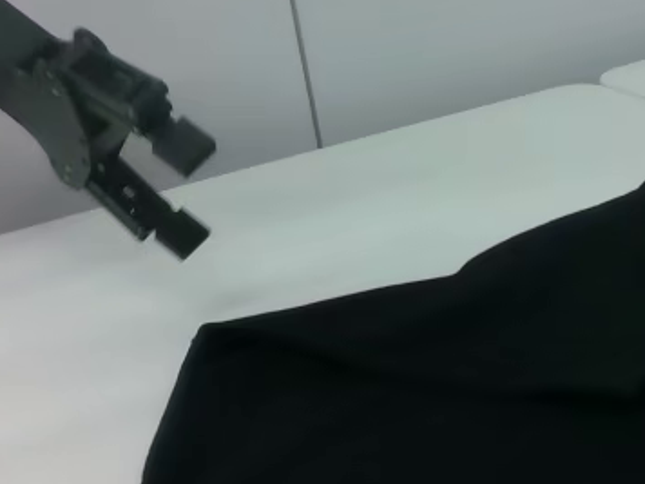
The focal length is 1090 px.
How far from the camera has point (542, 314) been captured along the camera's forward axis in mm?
486

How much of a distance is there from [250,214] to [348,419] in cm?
28.2

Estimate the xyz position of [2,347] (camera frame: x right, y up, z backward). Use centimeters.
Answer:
(-16.4, -5.3, -58.3)

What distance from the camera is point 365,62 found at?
84.8cm

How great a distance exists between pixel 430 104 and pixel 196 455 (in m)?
0.493

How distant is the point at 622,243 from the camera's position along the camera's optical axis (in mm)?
540

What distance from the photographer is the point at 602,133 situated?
71.6cm

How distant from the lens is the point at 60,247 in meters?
0.711

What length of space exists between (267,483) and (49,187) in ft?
1.519

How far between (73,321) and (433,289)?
199 millimetres

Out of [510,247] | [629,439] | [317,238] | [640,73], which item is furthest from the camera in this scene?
[640,73]

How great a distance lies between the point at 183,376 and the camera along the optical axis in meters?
0.503

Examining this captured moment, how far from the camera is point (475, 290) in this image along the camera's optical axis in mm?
517

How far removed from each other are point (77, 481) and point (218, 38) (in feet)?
1.443

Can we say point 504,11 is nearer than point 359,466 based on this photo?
No

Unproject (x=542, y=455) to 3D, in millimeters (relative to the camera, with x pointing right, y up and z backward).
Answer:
(79, -76, -393)

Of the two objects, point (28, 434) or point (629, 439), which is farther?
point (28, 434)

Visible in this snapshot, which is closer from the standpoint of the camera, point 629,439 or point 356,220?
point 629,439

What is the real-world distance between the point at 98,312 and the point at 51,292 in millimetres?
51

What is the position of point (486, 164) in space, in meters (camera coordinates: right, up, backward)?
(0.106, 0.050, -0.702)

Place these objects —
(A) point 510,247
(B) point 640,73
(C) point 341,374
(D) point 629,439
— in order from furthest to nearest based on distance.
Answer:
(B) point 640,73 > (A) point 510,247 > (C) point 341,374 > (D) point 629,439

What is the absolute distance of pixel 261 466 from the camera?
422mm

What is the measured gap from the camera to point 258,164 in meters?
0.858
